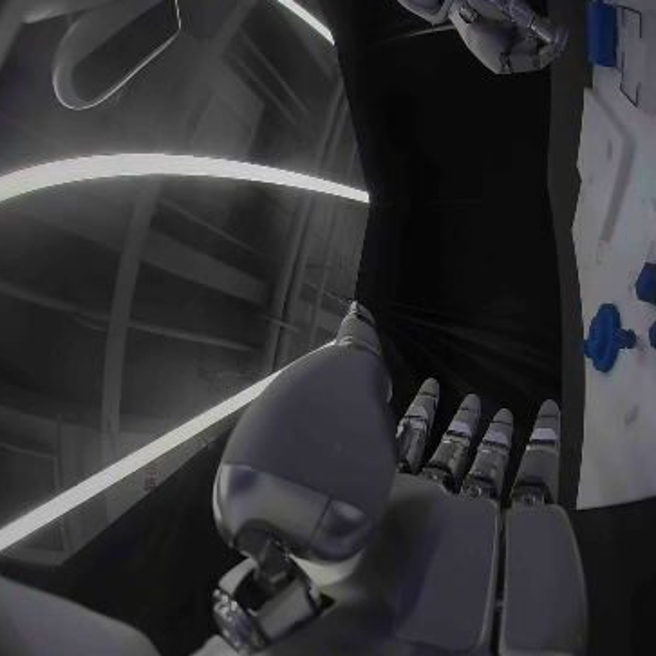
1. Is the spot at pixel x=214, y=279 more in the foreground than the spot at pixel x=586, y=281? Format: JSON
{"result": false}
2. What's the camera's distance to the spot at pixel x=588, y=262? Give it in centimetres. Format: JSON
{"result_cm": 20}
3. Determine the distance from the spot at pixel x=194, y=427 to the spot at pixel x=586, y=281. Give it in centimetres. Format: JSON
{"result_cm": 185}
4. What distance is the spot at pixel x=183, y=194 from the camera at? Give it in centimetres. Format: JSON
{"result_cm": 182}
